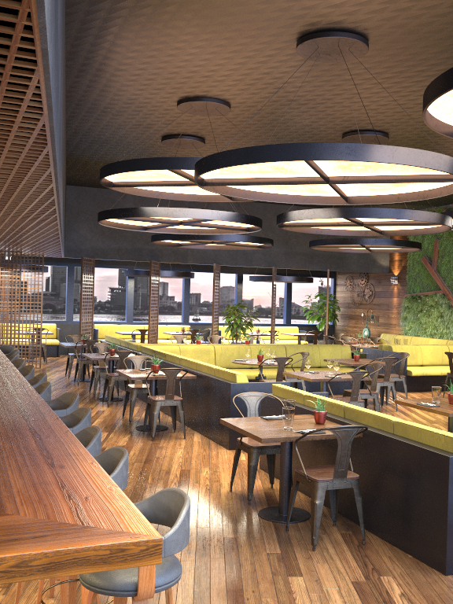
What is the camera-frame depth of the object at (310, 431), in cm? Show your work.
Opposite edges: (296, 432), (324, 430)
Physical size parallel to the image plane ≈ 22.4 cm
Size in pixels = √((324 − 296)² + (432 − 430)²) = 28 px
Focal length ≈ 700 px
Depth = focal length × physical size / size in pixels = 700 × 22.4 / 28 = 560.0 cm
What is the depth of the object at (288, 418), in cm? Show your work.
Opposite edges: (288, 406), (289, 430)
Physical size parallel to the image plane ≈ 19.6 cm
Size in pixels = √((289 − 288)² + (430 − 406)²) = 24 px
Depth = focal length × physical size / size in pixels = 700 × 19.6 / 24 = 571.7 cm
